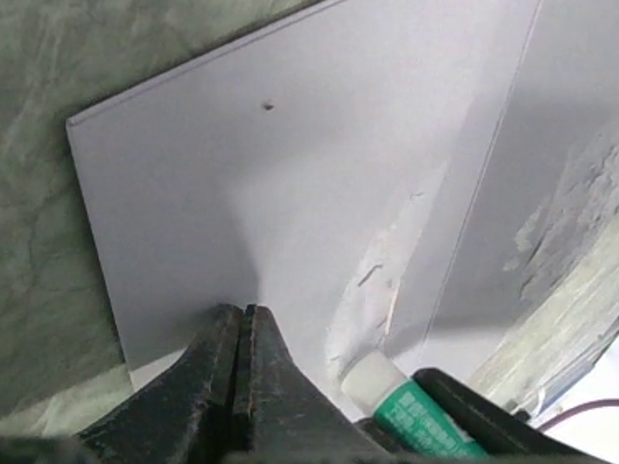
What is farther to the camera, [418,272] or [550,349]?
[550,349]

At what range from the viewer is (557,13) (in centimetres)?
16.5

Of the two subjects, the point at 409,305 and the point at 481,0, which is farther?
the point at 409,305

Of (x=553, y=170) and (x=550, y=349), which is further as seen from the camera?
(x=550, y=349)

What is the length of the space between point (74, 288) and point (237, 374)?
0.099 ft

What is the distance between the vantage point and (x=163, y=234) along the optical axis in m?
0.12

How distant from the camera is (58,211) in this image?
99 millimetres

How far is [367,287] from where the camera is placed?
19.3cm

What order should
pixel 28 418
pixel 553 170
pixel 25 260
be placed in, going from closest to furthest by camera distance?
pixel 25 260 → pixel 28 418 → pixel 553 170

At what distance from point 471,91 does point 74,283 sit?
9.7 cm

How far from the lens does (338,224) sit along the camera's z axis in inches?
6.22

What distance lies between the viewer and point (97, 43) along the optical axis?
0.281 ft

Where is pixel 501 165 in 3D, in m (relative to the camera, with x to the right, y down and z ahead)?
(0.054, -0.019, 0.203)

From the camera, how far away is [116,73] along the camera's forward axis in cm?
9.1

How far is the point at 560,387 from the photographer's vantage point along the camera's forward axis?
2.292ft

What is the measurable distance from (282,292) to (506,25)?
7.5 cm

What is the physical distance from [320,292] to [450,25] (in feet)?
0.23

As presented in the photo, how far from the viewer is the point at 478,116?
0.17 metres

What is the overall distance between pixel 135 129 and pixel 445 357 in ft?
0.72

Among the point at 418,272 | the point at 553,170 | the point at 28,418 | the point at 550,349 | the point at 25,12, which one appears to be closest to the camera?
the point at 25,12

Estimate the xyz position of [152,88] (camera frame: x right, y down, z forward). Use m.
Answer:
(-0.021, -0.020, 0.096)

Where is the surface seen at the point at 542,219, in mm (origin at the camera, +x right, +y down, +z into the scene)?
(85, -5, 265)
